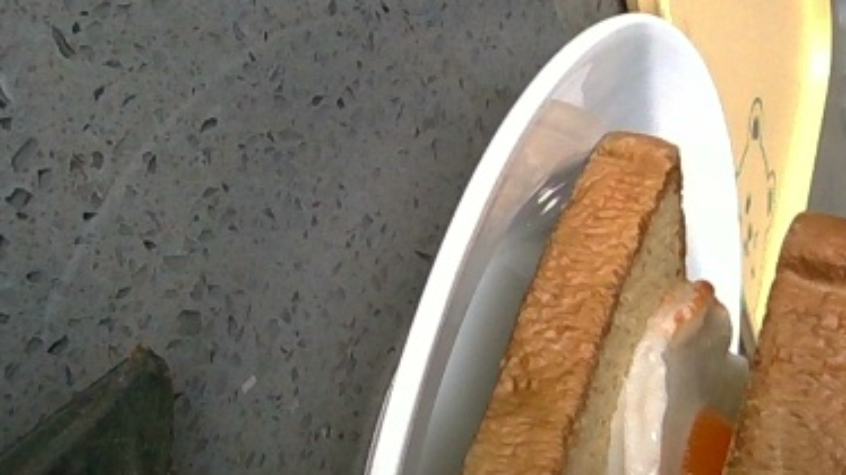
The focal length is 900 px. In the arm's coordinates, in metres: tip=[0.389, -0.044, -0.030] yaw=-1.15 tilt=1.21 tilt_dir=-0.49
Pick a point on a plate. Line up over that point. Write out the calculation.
Plate: at (629, 73)
Where the gripper would land: (411, 371)
Gap right in the picture: about 0.070 m
Gap up in the picture: about 0.050 m
Picture right, in the arm's axes = (cos(yaw), sin(yaw)) = (cos(-1.15), sin(-1.15)) = (0.408, -0.913)
Picture up, in the arm's axes = (-sin(yaw), cos(yaw)) = (0.913, 0.408)
Move = gap right * picture right + gap up * picture up = 0.070 * (0.408, -0.913) + 0.050 * (0.913, 0.408) = (0.074, -0.044) m
Goal = tip + move = (0.389, -0.044) + (0.074, -0.044) = (0.463, -0.088) m
Length of the move = sqrt(0.074^2 + (-0.044)^2) = 0.086 m
Lined up already (within 0.02 m)? 0.086 >= 0.02, so no
